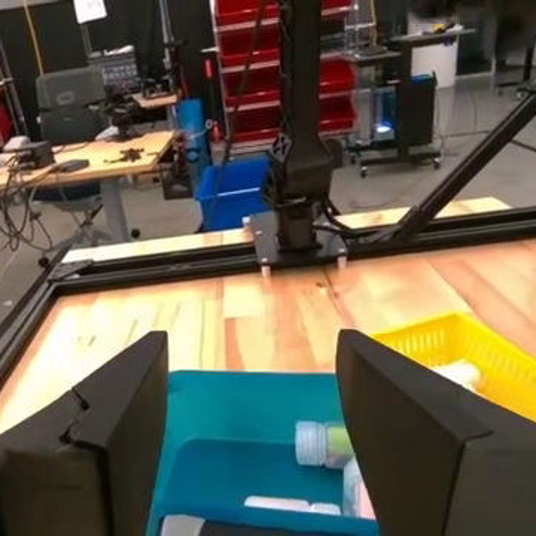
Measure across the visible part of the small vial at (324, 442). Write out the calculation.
True size ≈ 2.8 cm
Edge pixels: (324, 425), (324, 465)
Size in the image = 465 - 425 = 40 px
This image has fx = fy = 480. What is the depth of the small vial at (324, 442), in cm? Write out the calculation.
Depth = focal length * true size / size in the image = 480 * 2.8 / 40 = 33.6 cm
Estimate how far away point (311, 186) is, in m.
0.63
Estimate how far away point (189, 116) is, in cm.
345.3
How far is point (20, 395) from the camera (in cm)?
51.5
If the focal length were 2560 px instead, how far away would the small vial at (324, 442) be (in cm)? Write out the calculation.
Depth = focal length * true size / size in the image = 2560 * 2.8 / 40 = 179.2 cm
